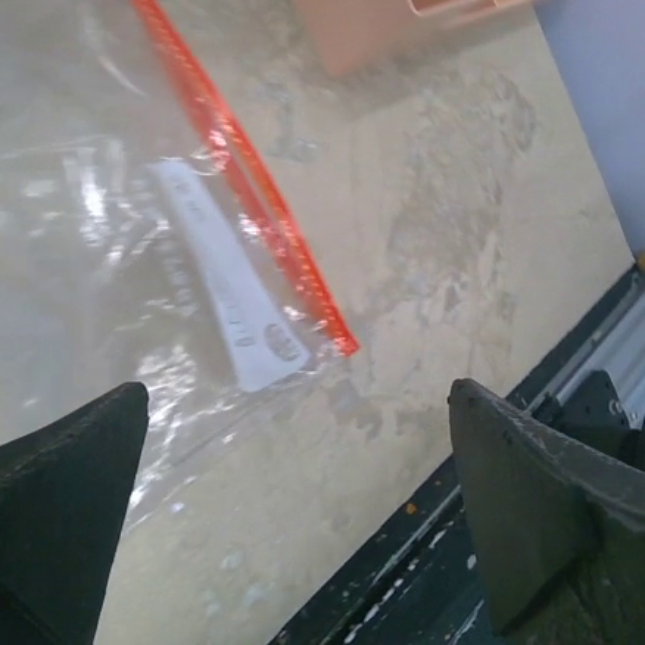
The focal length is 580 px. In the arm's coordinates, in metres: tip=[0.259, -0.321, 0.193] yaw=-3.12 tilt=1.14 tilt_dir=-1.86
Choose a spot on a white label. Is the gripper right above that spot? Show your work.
White label: at (264, 346)
Spot straight below the gripper: (117, 407)
Offset right in the image ≈ 0.084 m
Offset up in the image ≈ 0.037 m
Image right, in the arm's axes = (cos(yaw), sin(yaw)) = (cos(-3.12), sin(-3.12)) = (-1.000, -0.022)
Image up, in the arm's axes = (-sin(yaw), cos(yaw)) = (0.022, -1.000)
Move = offset right × image right + offset up × image up = 0.084 × (-1.000, -0.022) + 0.037 × (0.022, -1.000) = (-0.083, -0.039) m
Target = tip + move = (0.259, -0.321) + (-0.083, -0.039) = (0.176, -0.360) m
Length of the move = √((-0.083)² + (-0.039)²) = 0.092 m
Lined up (within 0.02 m)? 0.092 ≥ 0.02, so no
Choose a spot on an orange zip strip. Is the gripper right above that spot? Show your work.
Orange zip strip: at (211, 115)
Spot straight below the gripper: (117, 407)
Offset right in the image ≈ 0.041 m
Offset up in the image ≈ 0.174 m
Image right, in the arm's axes = (cos(yaw), sin(yaw)) = (cos(-3.12), sin(-3.12)) = (-1.000, -0.022)
Image up, in the arm's axes = (-sin(yaw), cos(yaw)) = (0.022, -1.000)
Move = offset right × image right + offset up × image up = 0.041 × (-1.000, -0.022) + 0.174 × (0.022, -1.000) = (-0.037, -0.175) m
Target = tip + move = (0.259, -0.321) + (-0.037, -0.175) = (0.222, -0.496) m
Length of the move = √((-0.037)² + (-0.175)²) = 0.179 m
Lined up (within 0.02 m)? 0.179 ≥ 0.02, so no
